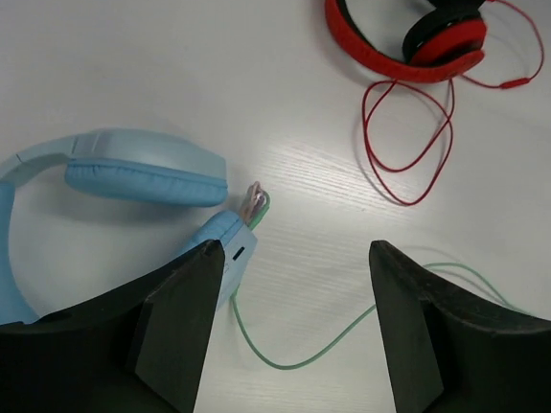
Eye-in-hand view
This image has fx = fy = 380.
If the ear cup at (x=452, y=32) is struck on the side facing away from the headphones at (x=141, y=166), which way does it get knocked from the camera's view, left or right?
left
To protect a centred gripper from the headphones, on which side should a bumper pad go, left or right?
left
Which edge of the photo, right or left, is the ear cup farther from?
left
